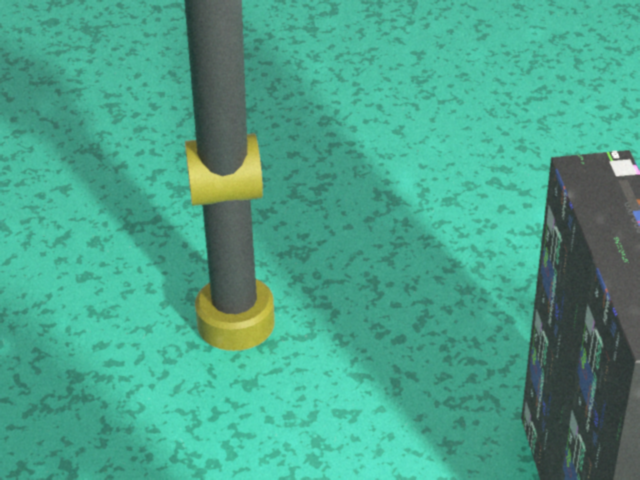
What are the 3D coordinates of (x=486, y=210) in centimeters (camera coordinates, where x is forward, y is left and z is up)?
(139.8, -16.7, 3.0)

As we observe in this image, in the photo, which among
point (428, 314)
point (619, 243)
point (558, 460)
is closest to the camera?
point (619, 243)

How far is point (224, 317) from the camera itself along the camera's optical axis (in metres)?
1.240

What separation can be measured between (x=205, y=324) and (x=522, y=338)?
0.938 feet

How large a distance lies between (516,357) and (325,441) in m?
0.195

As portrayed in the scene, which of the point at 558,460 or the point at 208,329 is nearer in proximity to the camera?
the point at 558,460

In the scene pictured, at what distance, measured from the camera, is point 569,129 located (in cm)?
149.7

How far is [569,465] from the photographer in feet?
3.404

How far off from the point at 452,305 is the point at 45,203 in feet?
1.415

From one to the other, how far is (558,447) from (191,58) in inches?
15.92

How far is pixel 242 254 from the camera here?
1200 millimetres

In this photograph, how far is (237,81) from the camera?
3.451 feet

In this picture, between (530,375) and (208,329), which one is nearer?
(530,375)

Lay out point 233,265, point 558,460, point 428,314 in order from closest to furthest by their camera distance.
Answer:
point 558,460 → point 233,265 → point 428,314

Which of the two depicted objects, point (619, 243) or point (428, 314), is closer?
point (619, 243)

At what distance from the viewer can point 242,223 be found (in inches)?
46.45

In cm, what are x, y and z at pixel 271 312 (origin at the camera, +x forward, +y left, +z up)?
(125.5, 4.4, -6.5)

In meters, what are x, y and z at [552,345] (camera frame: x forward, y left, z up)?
(1.054, -0.175, -0.080)

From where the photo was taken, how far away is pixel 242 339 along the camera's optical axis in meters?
1.244

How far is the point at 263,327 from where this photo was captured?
4.099 ft

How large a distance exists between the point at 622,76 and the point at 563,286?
0.627m

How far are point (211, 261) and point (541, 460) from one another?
12.86 inches

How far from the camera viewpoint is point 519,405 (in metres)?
1.202
